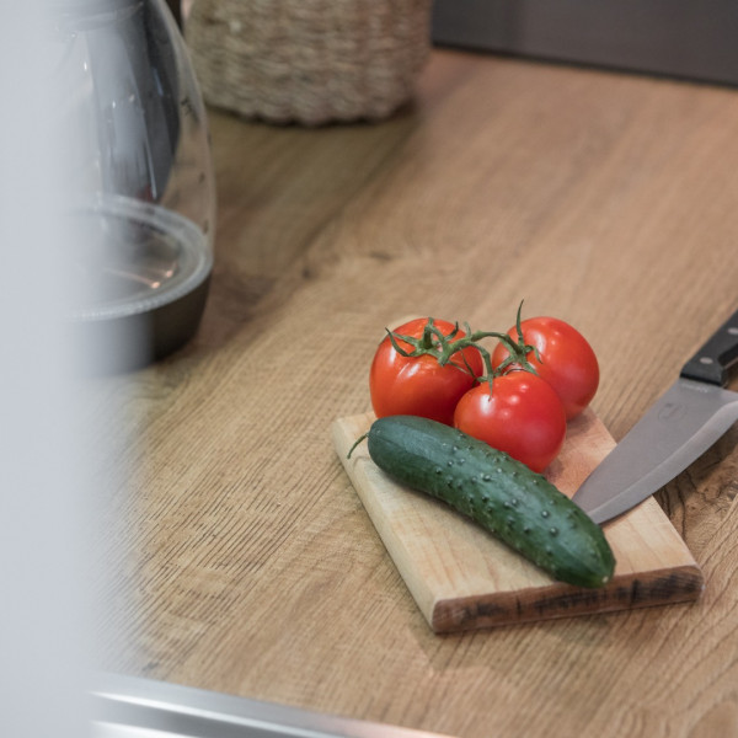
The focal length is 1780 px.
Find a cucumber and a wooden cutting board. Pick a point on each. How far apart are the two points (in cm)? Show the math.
Cucumber: pixel (495, 495), depth: about 95.9 cm
Wooden cutting board: pixel (493, 568), depth: about 95.9 cm
Difference across the image: about 4.0 cm
Depth difference = 95.9 - 95.9 = 0.0 cm
Straight-line distance = sqrt(difference across the image^2 + depth difference^2) = sqrt(4.0^2 + 0.0^2) = 4.0 cm
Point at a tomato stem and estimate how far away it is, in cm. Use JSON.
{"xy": [468, 341], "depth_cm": 102.3}
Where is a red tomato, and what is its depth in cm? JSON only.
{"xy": [421, 376], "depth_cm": 103.1}
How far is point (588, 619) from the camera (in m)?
0.96
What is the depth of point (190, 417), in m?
1.16
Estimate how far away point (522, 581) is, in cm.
95.2
